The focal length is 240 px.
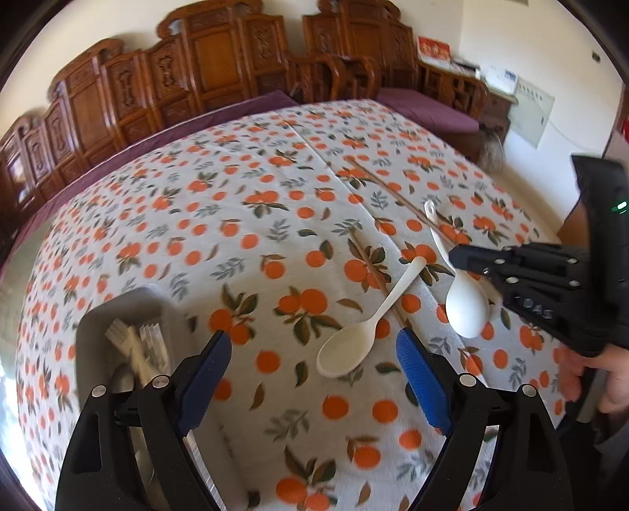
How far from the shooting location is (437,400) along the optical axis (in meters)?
0.068

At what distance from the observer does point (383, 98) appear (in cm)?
84.9

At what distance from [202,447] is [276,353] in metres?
0.102

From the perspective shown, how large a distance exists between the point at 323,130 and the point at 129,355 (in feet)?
1.613

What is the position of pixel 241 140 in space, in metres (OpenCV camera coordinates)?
(-0.146, -0.255, 0.423)

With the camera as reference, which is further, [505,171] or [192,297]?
[505,171]

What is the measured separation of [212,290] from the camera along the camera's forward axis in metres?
0.231

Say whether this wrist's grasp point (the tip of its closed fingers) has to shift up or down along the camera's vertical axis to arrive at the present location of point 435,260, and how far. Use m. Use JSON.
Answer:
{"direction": "up", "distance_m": 0.043}

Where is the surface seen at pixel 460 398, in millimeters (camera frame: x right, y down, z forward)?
(50, 45, 63)

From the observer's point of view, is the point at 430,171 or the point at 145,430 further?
the point at 430,171

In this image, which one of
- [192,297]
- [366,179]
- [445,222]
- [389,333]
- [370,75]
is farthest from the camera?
[370,75]

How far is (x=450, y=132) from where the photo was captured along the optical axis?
780 mm

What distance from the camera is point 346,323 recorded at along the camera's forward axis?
8.24 inches

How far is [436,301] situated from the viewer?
0.217 meters

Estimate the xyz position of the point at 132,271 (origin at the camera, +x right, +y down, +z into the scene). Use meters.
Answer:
(-0.234, 0.005, 0.247)

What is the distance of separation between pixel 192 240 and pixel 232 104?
103.0cm

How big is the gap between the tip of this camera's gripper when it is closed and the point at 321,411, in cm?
8.7

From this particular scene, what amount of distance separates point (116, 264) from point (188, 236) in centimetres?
12.4

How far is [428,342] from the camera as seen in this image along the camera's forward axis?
19.5 centimetres

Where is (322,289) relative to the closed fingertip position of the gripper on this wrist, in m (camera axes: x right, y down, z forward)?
(0.008, -0.013, 0.099)

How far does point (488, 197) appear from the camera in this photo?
316 mm

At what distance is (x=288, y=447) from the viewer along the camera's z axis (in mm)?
149

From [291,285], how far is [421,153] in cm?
35.4

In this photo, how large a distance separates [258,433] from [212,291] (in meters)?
0.143

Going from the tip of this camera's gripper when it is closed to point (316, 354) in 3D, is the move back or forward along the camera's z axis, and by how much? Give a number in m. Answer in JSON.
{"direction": "forward", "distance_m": 0.063}

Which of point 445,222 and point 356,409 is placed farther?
point 445,222

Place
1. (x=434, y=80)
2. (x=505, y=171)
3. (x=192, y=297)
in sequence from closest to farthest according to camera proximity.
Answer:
(x=192, y=297) < (x=434, y=80) < (x=505, y=171)
